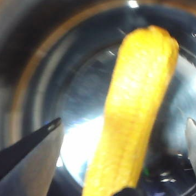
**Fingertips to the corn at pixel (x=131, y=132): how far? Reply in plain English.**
Close to 0.7 in.

